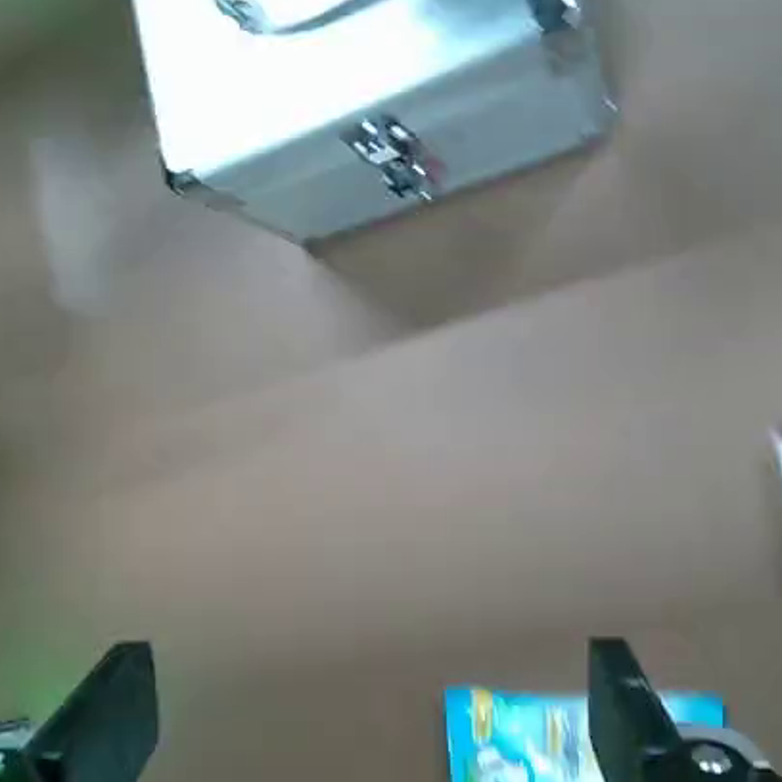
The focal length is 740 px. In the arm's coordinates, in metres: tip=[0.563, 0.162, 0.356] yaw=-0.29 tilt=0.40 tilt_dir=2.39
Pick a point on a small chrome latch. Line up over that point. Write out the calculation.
Small chrome latch: pixel (380, 142)
Going straight down, the gripper lands at: (597, 497)
Error right in the image ~ -0.099 m
Error up in the image ~ 0.207 m
Image right, in the arm's axes = (cos(yaw), sin(yaw)) = (cos(-0.29), sin(-0.29)) = (0.958, -0.286)
Image up, in the arm's axes = (-sin(yaw), cos(yaw)) = (0.286, 0.958)
Move = error right * image right + error up * image up = -0.099 * (0.958, -0.286) + 0.207 * (0.286, 0.958) = (-0.036, 0.227) m
Goal = tip + move = (0.563, 0.162) + (-0.036, 0.227) = (0.527, 0.389) m
Length of the move = sqrt((-0.036)**2 + 0.227**2) = 0.230 m
Lined up already (within 0.02 m)? 0.230 >= 0.02, so no
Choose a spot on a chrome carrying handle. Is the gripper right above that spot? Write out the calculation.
Chrome carrying handle: pixel (248, 18)
Going straight down, the gripper lands at: (597, 497)
Error right in the image ~ -0.160 m
Error up in the image ~ 0.271 m
Image right, in the arm's axes = (cos(yaw), sin(yaw)) = (cos(-0.29), sin(-0.29)) = (0.958, -0.286)
Image up, in the arm's axes = (-sin(yaw), cos(yaw)) = (0.286, 0.958)
Move = error right * image right + error up * image up = -0.160 * (0.958, -0.286) + 0.271 * (0.286, 0.958) = (-0.076, 0.305) m
Goal = tip + move = (0.563, 0.162) + (-0.076, 0.305) = (0.487, 0.467) m
Length of the move = sqrt((-0.076)**2 + 0.305**2) = 0.314 m
Lined up (within 0.02 m)? 0.314 >= 0.02, so no
